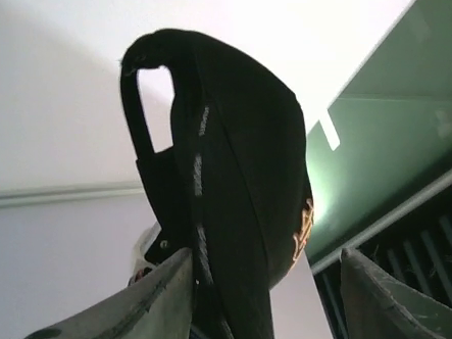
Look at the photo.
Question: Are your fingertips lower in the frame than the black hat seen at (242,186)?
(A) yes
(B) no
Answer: (A)

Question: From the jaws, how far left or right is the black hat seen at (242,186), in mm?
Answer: left by 11 mm

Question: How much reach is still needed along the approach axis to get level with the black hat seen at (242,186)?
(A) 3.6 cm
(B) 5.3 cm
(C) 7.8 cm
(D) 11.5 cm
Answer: (A)

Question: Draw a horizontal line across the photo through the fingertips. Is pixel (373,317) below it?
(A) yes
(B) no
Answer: (A)

